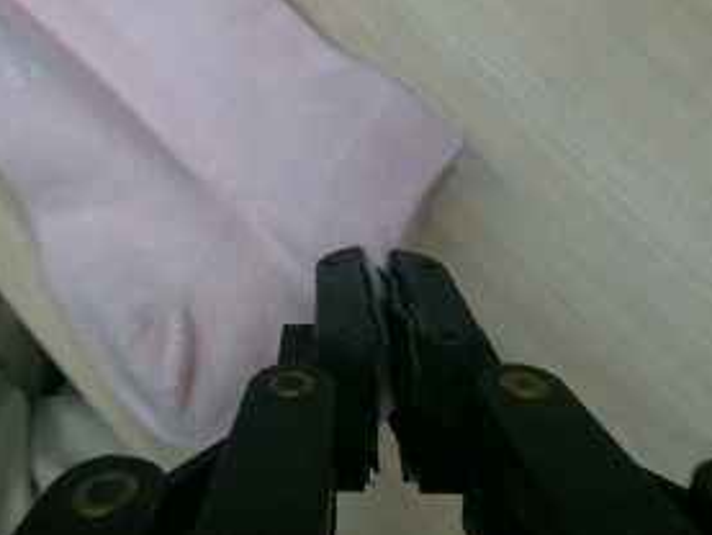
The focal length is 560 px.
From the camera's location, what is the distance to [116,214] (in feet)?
0.375

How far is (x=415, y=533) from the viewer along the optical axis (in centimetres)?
14.0

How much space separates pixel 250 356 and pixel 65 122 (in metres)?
0.067

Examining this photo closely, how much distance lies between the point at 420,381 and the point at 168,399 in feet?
0.189

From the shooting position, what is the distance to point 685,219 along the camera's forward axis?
14.4 cm

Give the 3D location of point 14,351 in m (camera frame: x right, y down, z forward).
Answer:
(-0.171, 0.042, 0.270)

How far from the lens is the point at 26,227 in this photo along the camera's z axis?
154 millimetres

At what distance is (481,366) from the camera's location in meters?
0.075

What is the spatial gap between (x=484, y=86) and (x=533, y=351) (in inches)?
2.77

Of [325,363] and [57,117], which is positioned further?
[57,117]

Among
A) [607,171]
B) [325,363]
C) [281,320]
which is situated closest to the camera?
[325,363]

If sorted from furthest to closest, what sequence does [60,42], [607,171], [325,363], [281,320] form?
[607,171], [60,42], [281,320], [325,363]

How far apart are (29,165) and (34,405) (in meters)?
0.189

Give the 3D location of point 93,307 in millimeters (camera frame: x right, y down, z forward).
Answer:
(-56, 8, 116)

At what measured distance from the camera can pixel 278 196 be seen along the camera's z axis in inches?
4.43

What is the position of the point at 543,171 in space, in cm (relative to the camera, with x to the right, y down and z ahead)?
(4.8, -2.5, 14.7)

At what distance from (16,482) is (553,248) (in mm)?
217

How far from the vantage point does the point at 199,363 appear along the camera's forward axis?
107 mm

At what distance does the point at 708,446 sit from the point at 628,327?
3.3 centimetres

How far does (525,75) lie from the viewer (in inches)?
5.88

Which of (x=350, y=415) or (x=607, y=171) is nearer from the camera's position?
(x=350, y=415)

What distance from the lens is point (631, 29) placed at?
0.488ft

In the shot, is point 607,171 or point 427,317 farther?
point 607,171
